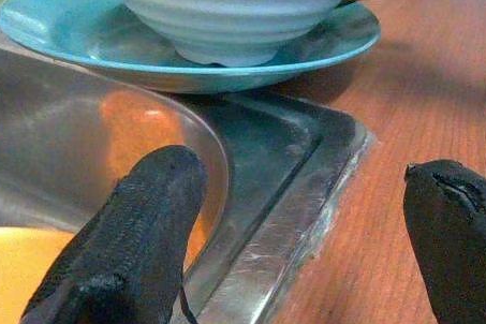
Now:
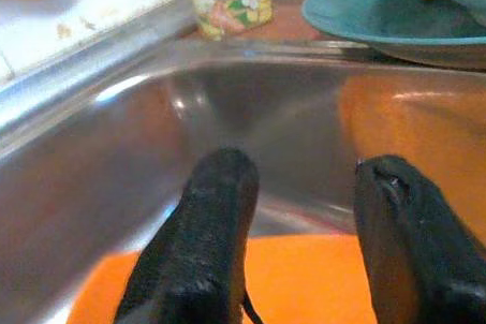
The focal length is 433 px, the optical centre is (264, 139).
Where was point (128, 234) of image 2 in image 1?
out of view
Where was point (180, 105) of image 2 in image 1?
out of view
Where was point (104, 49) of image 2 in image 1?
out of view
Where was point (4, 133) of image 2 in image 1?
out of view
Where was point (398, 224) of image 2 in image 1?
on the gripper
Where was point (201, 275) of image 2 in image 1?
on the gripper
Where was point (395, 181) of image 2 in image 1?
on the gripper
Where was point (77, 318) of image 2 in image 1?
out of view
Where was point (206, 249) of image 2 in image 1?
on the gripper
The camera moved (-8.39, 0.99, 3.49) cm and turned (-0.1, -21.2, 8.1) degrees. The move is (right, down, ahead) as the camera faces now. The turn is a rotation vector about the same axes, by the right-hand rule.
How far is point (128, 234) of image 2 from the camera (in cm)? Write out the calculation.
Same point in image 1: out of view, so can't triangulate
Depth ≈ 37.1 cm
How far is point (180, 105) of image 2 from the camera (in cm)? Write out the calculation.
Same point in image 1: out of view, so can't triangulate
Depth ≈ 37.1 cm
